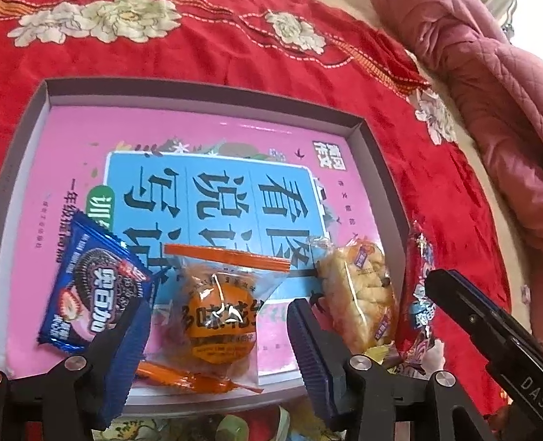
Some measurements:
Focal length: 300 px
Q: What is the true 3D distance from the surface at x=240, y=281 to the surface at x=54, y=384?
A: 10.5 centimeters
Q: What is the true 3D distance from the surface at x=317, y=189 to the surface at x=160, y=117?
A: Looks like 14.5 centimeters.
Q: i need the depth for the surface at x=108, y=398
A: Somewhere near 6.0 centimeters.
